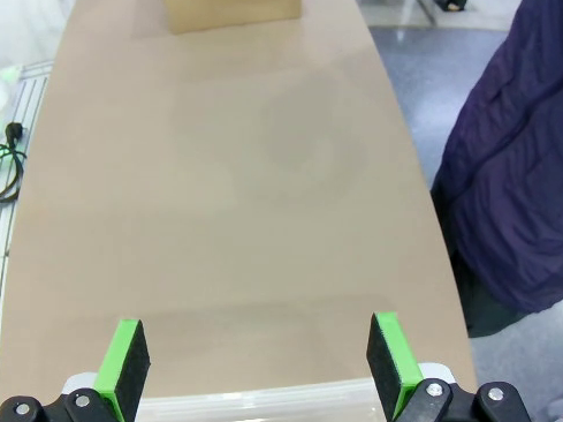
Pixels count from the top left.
> Point (415, 22): less than 1000 millimetres from camera? True or false?
False
> What depth does the camera see point (227, 218) at (mm)? Leave out the unit.
536
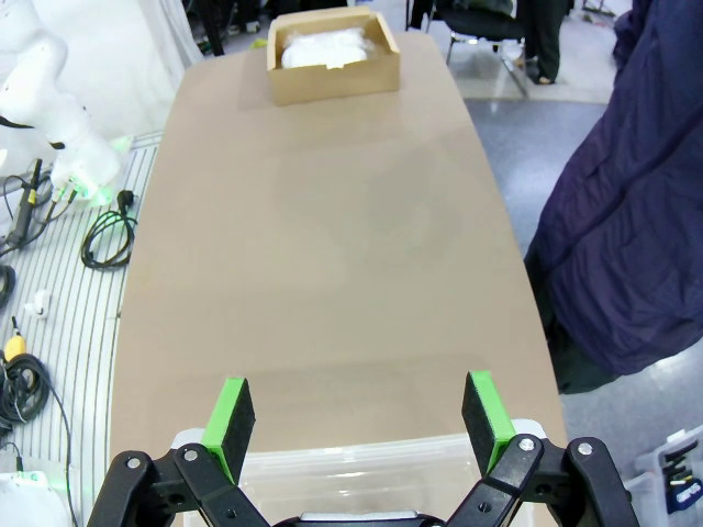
> Point (335, 284): less than 900 millimetres from camera? True or false?
True
> What depth does the camera see point (538, 124) at (mm)? Leave out the unit.
1960
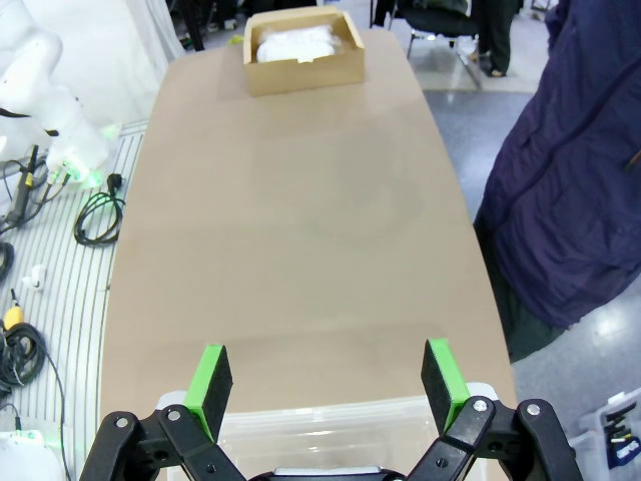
> Point (404, 278): less than 200 millimetres from camera? True or false?
False
> What depth does the camera see point (300, 374) at (mm)? Leave out the unit.
457
